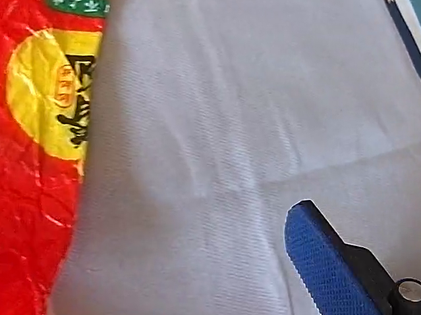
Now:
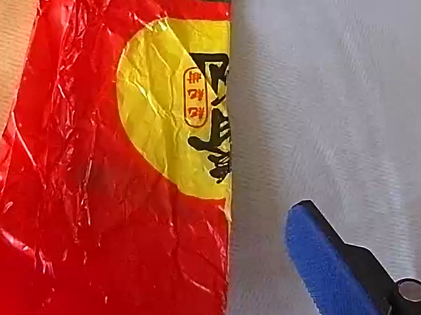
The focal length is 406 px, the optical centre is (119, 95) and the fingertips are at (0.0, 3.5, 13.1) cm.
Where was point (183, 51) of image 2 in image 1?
[60, 53]
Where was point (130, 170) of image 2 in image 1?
[10, 135]
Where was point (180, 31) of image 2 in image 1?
[60, 39]
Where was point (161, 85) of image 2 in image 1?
[40, 76]
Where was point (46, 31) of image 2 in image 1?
out of view
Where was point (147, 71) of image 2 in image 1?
[31, 66]
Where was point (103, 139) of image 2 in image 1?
out of view
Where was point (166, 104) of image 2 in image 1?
[42, 90]
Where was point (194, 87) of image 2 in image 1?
[65, 78]
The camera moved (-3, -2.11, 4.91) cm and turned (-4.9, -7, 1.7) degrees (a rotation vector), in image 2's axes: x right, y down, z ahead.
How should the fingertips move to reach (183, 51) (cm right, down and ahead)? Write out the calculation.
Same point in image 1: (60, 53)
Lens distortion: small
Without the rotation = (60, 53) rotated by (4.9, 7, -1.7) degrees = (108, 19)
Shift in x = 108 - 183 = -75 px
Pixels from centre = 108 - 119 = -11 px
Depth = (focal length * move right - pixels from centre * move ahead) / shift = (406 * (-3) - (-11) * 4.91) / (-75) = (-1218 - (-54.01)) / (-75) = -1163.99 / (-75) = 15.5 cm
Right of the camera = (x - centre x) * depth / focal length = (183 - 119) * 15.5 / 406 = 2.4 cm
Down from the camera = (y - centre y) * depth / focal length = (51 - 95) * 15.5 / 406 = -1.7 cm
Offset = (right, down, depth) - fingertips = (2.4, -1.7, 15.5) - (0.0, 3.5, 13.1) = (2.4, -5.2, 2.4) cm
Between the fingers? no
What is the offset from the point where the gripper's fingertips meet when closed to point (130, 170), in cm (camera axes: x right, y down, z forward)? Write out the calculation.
Same point in image 1: (10, 135)
Lens distortion: small
Without the rotation = (10, 135) rotated by (4.9, 7, -1.7) degrees = (63, 102)
Shift in y = 102 - 170 = -68 px
Pixels from centre = 102 - 95 = 7 px
Depth = (focal length * move down - pixels from centre * move ahead) / shift = (406 * (-2.11) - 7 * 4.91) / (-68) = (-856.66 - 34.37) / (-68) = -891.03 / (-68) = 13.1 cm
Right of the camera = (x - centre x) * depth / focal length = (130 - 119) * 13.1 / 406 = 0.4 cm
Down from the camera = (y - centre y) * depth / focal length = (170 - 95) * 13.1 / 406 = 2.4 cm
Offset = (right, down, depth) - fingertips = (0.4, 2.4, 13.1) - (0.0, 3.5, 13.1) = (0.4, -1.1, 0.0) cm
Between the fingers? yes
